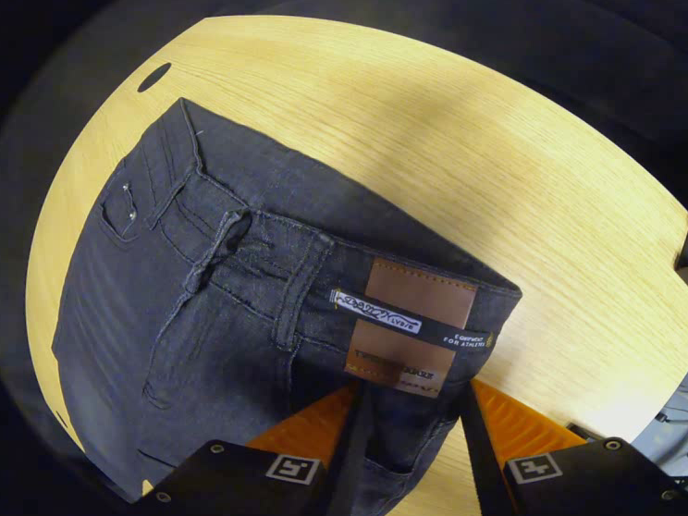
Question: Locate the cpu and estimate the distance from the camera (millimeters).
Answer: I can't find the cpu in this picture.

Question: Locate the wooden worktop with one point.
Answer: (x=556, y=227)

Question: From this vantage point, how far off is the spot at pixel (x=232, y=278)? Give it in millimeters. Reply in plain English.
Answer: Close to 157 millimeters.

